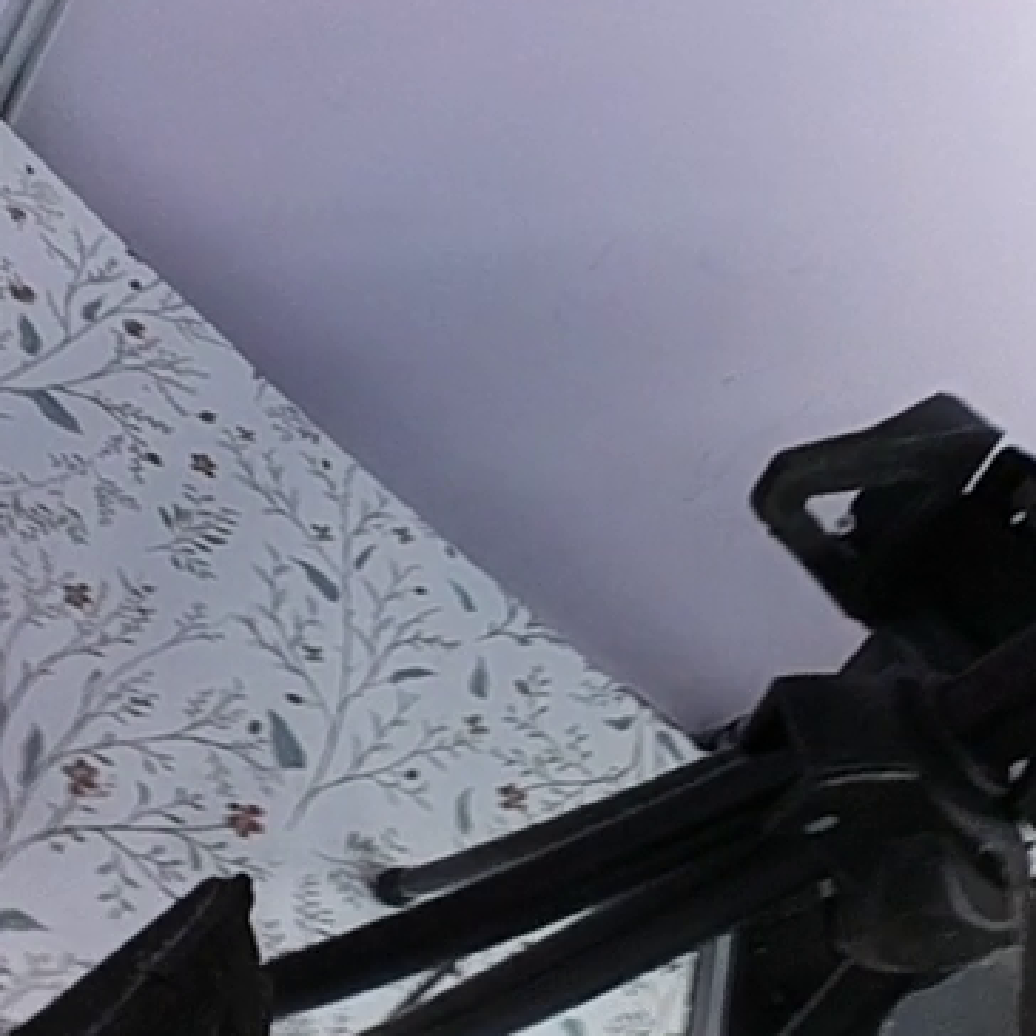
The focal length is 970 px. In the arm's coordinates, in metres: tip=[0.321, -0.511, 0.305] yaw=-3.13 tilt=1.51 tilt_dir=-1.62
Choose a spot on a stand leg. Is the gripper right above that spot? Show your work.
Stand leg: pixel (670, 917)
Spot straight below the gripper: below the picture
Gap right in the picture ≈ 0.043 m
Gap up in the picture ≈ 0.040 m
Picture right, in the arm's axes = (cos(yaw), sin(yaw)) = (cos(-3.13), sin(-3.13)) = (-1.000, -0.012)
Picture up, in the arm's axes = (-sin(yaw), cos(yaw)) = (0.012, -1.000)
Move = gap right × picture right + gap up × picture up = 0.043 × (-1.000, -0.012) + 0.040 × (0.012, -1.000) = (-0.043, -0.041) m
Goal = tip + move = (0.321, -0.511) + (-0.043, -0.041) = (0.278, -0.552) m
Distance to move = √((-0.043)² + (-0.041)²) = 0.059 m
Lined up (within 0.02 m)? 0.059 ≥ 0.02, so no
